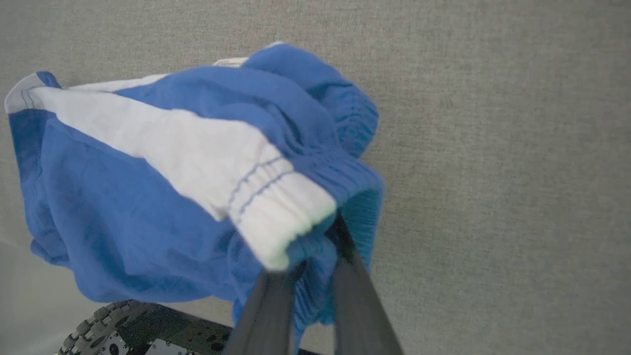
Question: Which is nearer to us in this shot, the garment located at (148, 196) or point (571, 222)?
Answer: Point (571, 222).

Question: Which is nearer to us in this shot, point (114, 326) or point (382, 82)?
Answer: Point (382, 82).

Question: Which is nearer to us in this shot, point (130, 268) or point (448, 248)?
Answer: Point (448, 248).

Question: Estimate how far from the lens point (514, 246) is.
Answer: 12.3 cm.

